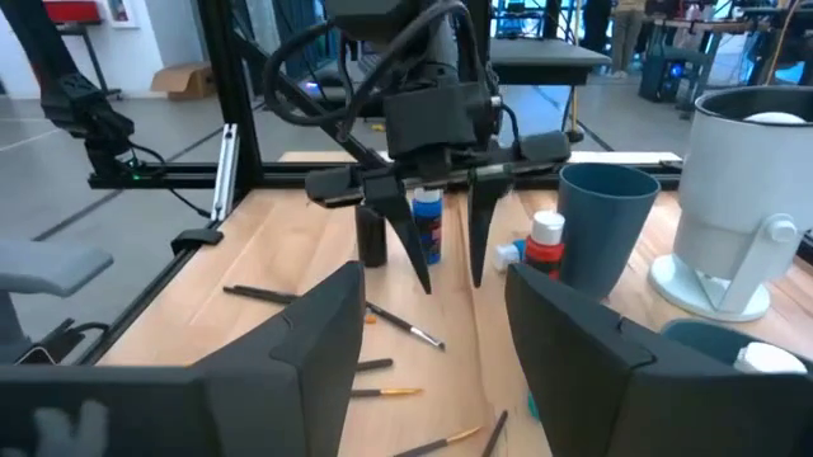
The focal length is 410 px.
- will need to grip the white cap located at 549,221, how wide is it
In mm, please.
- 25 millimetres
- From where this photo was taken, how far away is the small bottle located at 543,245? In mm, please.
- 366 millimetres
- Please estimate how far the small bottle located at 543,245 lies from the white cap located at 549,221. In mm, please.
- 23 millimetres
